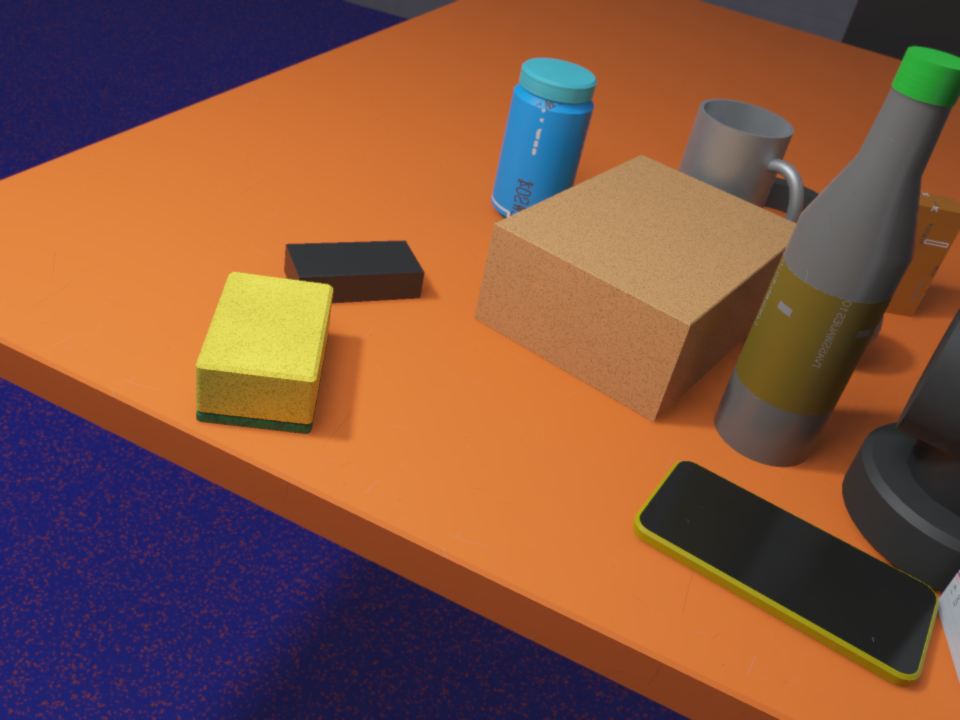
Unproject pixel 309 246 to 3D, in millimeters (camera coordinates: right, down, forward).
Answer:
(-111, -74, 594)

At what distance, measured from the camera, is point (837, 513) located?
1.669ft

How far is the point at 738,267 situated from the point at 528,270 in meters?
0.132

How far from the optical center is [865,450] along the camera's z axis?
50.6 centimetres

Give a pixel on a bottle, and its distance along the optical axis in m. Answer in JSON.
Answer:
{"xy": [838, 274], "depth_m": 0.460}

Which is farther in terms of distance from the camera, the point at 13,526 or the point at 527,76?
the point at 13,526

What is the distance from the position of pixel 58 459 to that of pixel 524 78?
3.951 feet

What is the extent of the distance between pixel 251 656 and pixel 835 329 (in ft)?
3.503

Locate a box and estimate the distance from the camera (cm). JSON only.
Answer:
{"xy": [633, 280], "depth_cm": 53.2}

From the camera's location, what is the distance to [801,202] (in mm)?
656

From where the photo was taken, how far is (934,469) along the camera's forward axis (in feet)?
1.557

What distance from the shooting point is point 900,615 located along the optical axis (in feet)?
1.454

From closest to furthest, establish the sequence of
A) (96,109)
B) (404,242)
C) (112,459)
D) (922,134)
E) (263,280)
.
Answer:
(922,134) < (263,280) < (404,242) < (112,459) < (96,109)

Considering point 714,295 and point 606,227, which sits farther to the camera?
point 606,227

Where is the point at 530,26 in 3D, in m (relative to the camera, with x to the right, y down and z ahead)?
(0.065, -0.428, 1.173)

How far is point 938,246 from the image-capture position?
2.223 feet

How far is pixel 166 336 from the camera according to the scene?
0.527 metres

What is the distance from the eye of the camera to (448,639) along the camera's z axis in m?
1.389

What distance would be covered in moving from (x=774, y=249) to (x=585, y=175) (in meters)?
0.260
